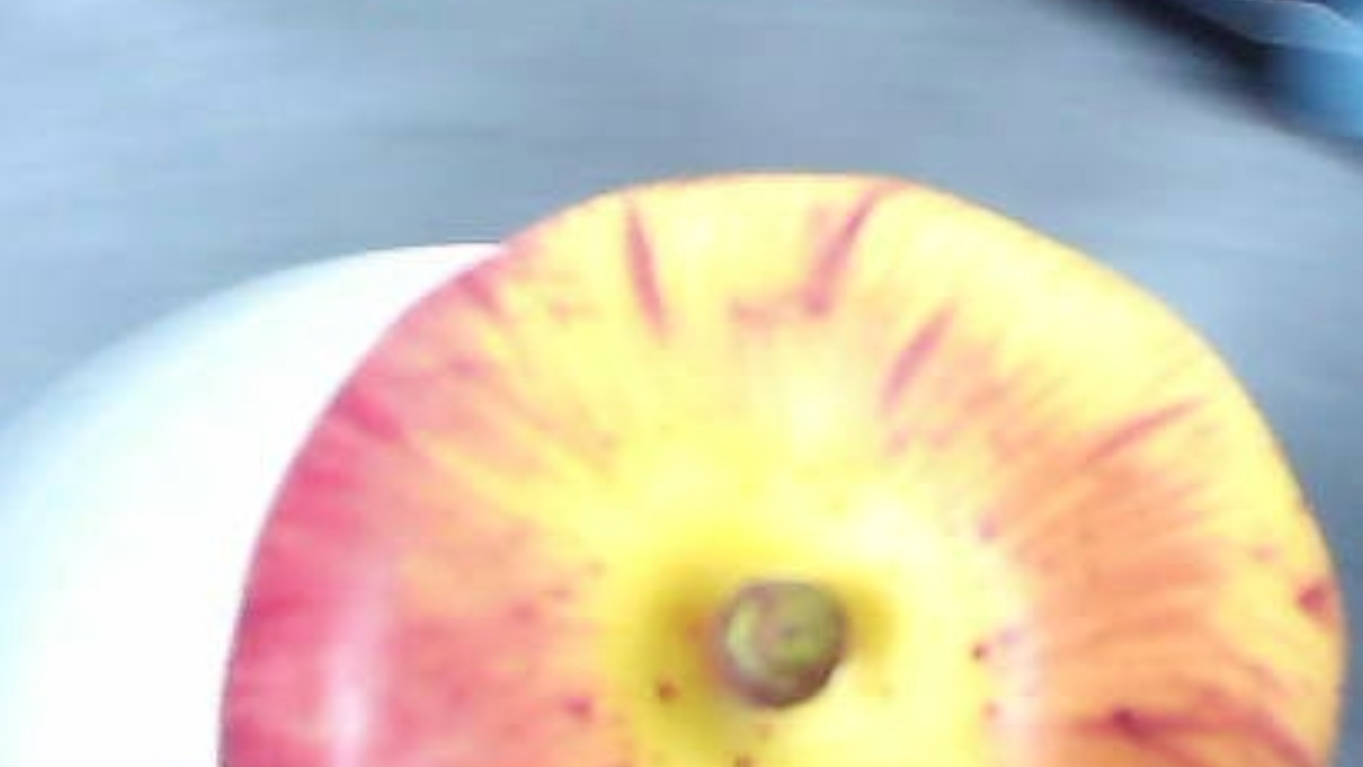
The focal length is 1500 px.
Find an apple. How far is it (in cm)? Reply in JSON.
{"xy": [788, 661], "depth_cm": 9.0}
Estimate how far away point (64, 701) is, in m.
0.266
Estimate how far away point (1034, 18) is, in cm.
29.3
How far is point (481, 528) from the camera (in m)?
0.095
